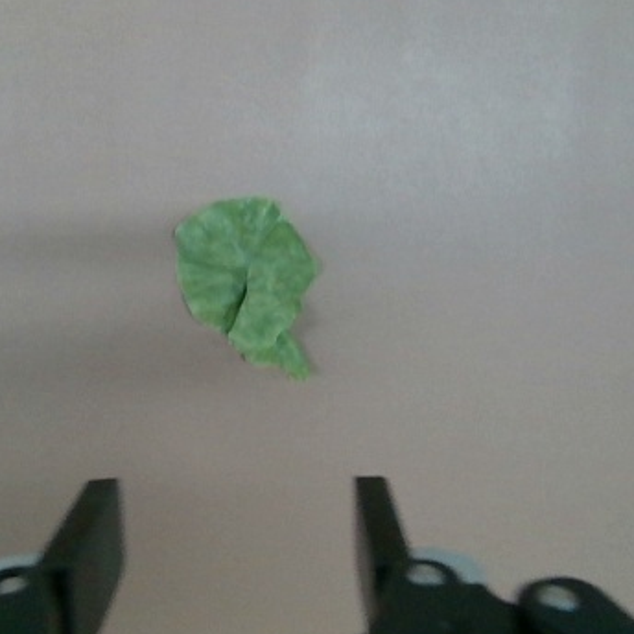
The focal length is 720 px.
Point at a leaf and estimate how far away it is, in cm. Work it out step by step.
Location: (246, 262)
Endpoints: (246, 198), (246, 360)
Apparent span = 360 - 198 = 162 px
True span ≈ 12.3 cm
Depth = focal length × true span / apparent span = 720 × 12.3 / 162 = 54.7 cm
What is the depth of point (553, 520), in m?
0.555
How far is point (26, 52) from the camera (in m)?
0.530
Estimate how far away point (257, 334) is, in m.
0.542
